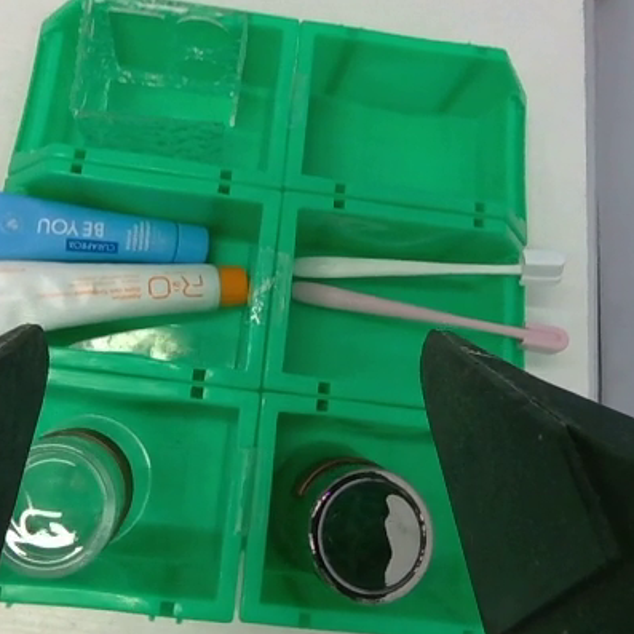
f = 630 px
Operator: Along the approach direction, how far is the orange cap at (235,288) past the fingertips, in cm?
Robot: 17.3 cm
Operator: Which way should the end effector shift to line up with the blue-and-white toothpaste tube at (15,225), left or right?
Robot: Left
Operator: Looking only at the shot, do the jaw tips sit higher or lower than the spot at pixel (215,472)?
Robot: Higher
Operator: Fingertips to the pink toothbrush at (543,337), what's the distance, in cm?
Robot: 31.3 cm
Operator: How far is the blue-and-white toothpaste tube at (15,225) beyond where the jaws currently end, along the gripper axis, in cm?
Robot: 18.5 cm
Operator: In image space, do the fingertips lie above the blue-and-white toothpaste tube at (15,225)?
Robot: No
